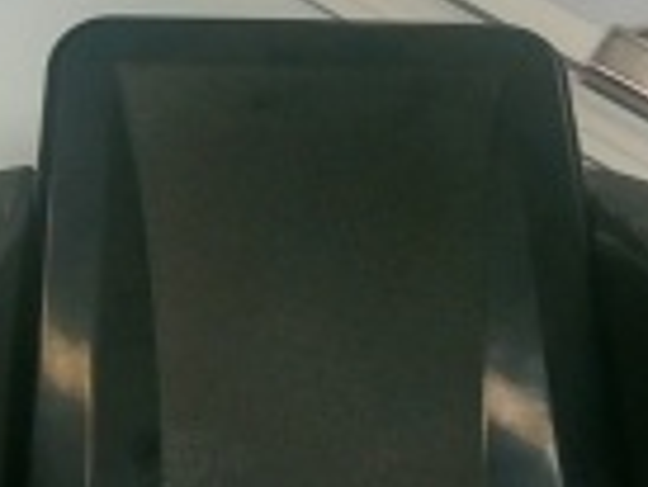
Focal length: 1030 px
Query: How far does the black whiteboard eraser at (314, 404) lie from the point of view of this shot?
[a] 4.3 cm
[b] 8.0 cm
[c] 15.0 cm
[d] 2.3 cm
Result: [b] 8.0 cm
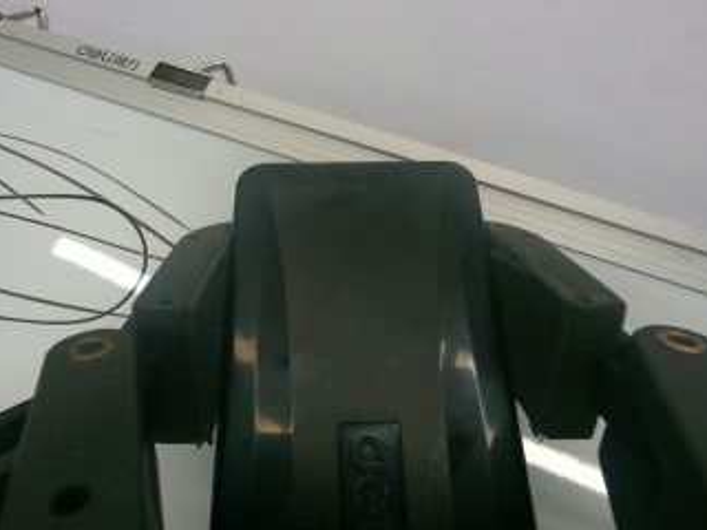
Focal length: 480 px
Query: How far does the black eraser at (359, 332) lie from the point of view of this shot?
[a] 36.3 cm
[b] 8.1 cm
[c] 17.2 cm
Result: [b] 8.1 cm
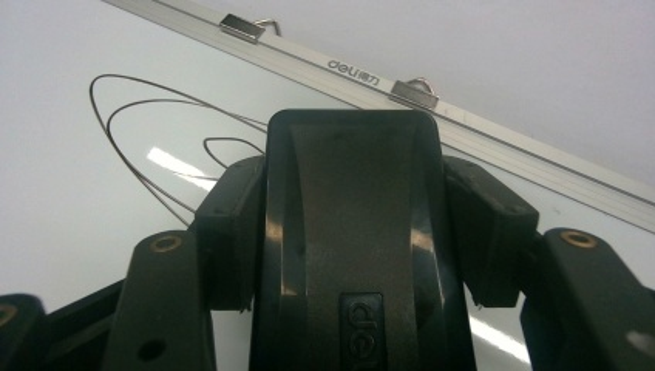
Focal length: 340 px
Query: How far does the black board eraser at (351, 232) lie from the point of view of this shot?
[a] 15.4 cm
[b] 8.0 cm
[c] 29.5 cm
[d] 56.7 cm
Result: [b] 8.0 cm
